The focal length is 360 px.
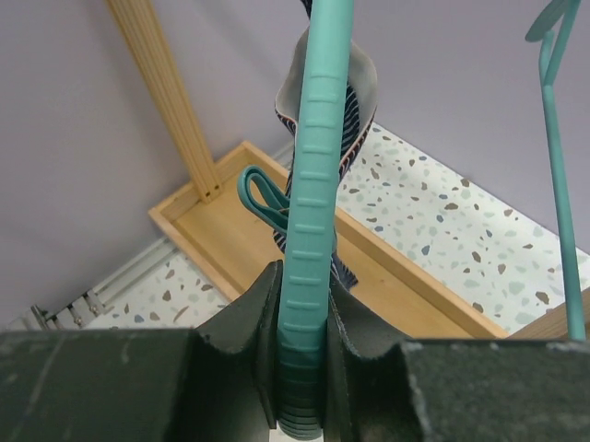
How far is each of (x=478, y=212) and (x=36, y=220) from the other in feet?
2.384

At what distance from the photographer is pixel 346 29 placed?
93 mm

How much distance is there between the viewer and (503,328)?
553mm

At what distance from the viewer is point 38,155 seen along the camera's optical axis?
469 mm

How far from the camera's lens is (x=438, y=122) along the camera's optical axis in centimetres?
67.9

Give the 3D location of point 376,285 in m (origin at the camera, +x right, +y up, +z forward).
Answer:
(0.122, -0.097, 0.596)

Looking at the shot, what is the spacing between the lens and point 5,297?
22.30 inches

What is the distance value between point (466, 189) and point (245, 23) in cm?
49.2

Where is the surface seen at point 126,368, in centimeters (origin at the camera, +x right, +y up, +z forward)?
(-1.6, -1.3, 3.2)

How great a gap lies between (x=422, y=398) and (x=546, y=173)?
0.679m

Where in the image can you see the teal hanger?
(315,184)

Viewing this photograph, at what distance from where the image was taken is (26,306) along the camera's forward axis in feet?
1.981

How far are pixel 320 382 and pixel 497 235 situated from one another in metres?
0.641

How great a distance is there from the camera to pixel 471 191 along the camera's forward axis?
0.690 metres

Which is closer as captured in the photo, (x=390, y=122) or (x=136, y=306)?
(x=136, y=306)

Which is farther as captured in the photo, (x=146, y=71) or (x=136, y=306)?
(x=136, y=306)

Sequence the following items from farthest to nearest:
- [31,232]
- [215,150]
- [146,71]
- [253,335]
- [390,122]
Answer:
[390,122] → [215,150] → [31,232] → [146,71] → [253,335]

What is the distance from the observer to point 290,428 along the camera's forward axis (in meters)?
0.100
